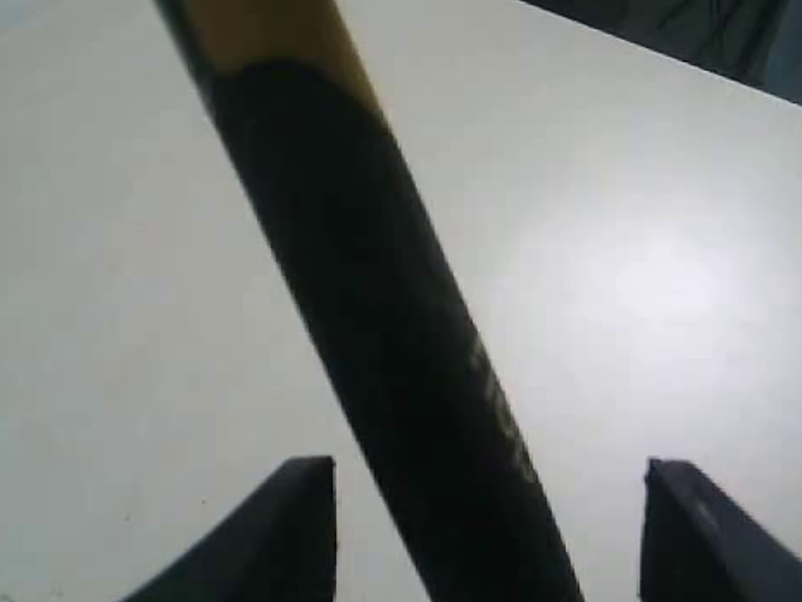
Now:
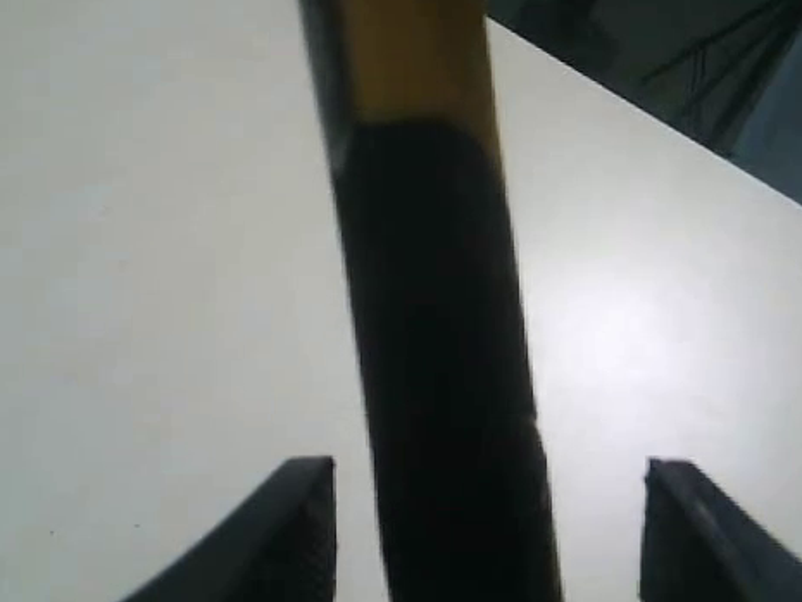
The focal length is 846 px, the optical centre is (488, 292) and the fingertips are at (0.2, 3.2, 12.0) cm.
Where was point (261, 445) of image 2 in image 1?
[301, 433]
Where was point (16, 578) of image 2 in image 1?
[94, 559]
